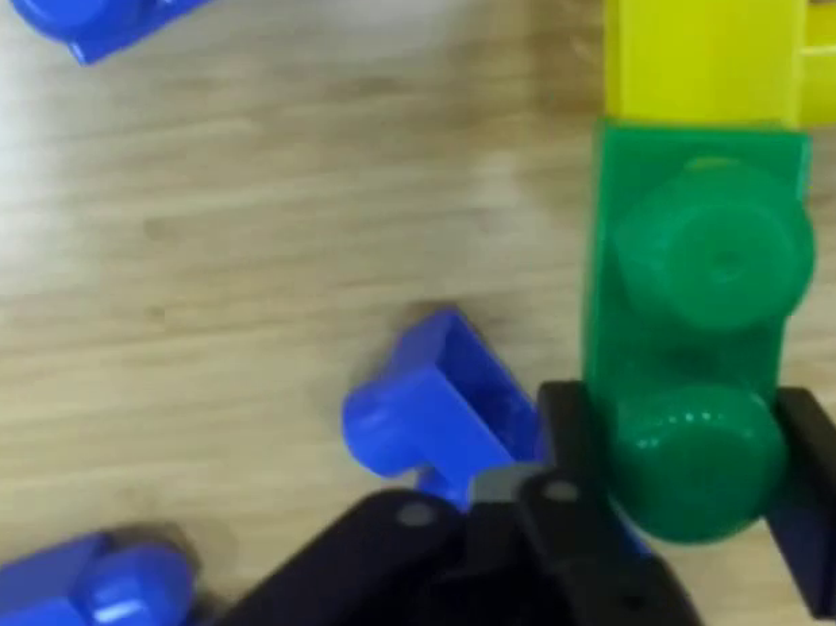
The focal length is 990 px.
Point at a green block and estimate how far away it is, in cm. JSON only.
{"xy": [705, 243], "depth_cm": 14.5}
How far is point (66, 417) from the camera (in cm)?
27.7
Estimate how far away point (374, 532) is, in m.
0.115
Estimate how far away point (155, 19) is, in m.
0.210
